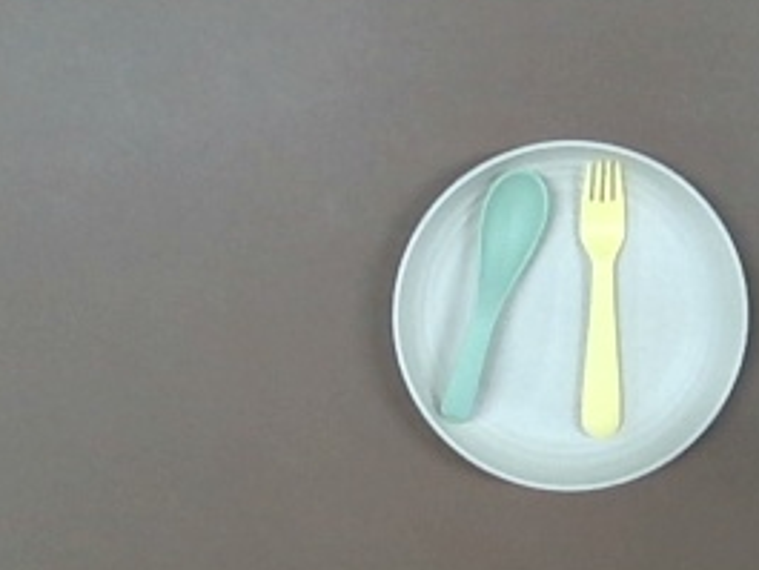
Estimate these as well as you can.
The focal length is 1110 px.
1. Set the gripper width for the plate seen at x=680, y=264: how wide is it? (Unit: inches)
About 8.0 in, judging by the image.
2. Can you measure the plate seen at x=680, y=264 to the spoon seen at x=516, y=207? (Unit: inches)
~3.9 in
